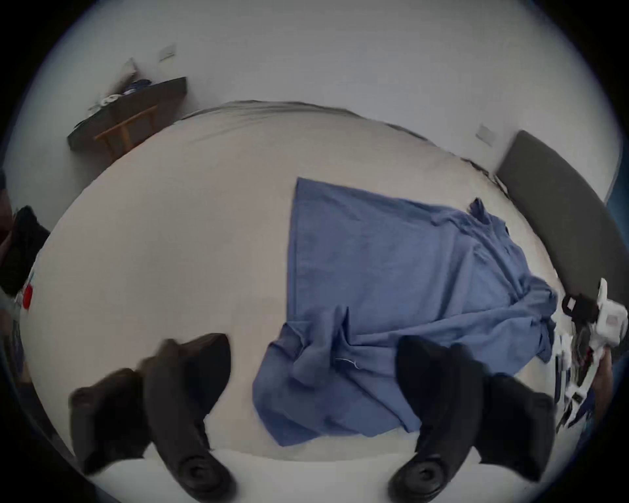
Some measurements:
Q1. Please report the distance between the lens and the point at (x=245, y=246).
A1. 21.6 centimeters.

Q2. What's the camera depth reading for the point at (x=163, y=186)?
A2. Maybe 26.8 centimeters.

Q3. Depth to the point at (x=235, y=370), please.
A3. 13.5 centimeters or so.

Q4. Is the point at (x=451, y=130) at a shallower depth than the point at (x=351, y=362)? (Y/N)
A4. N

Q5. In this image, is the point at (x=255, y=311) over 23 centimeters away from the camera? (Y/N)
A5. N

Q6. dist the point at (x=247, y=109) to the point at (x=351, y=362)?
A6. Around 97.5 centimeters, point to point.

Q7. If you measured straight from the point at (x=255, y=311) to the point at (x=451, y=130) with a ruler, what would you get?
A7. Looks like 137.9 centimeters.

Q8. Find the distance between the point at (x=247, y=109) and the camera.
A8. Looks like 65.8 centimeters.

